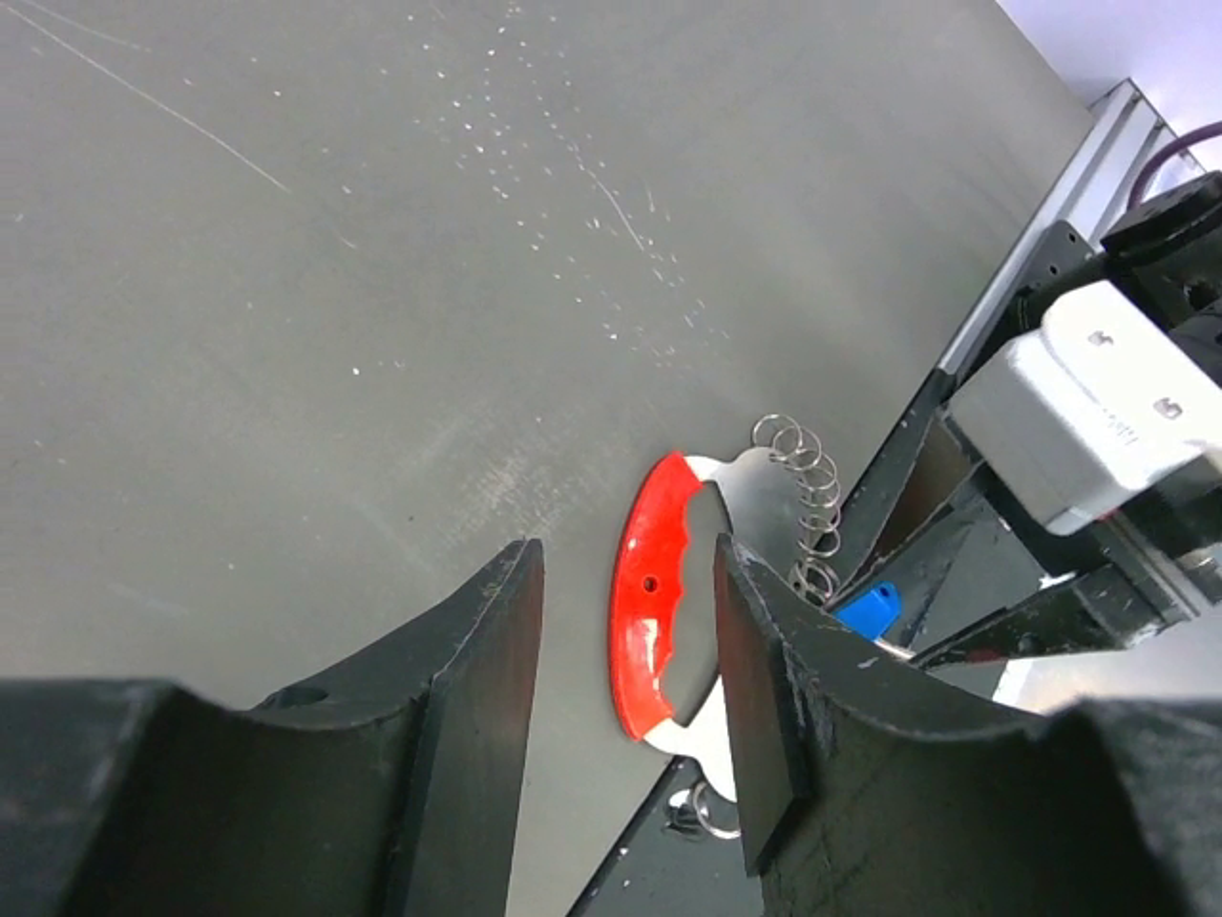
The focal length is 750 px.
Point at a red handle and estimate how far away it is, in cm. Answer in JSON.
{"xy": [646, 591], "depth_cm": 30.2}
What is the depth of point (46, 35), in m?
0.268
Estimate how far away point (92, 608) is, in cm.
22.7
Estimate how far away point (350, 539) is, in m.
0.264
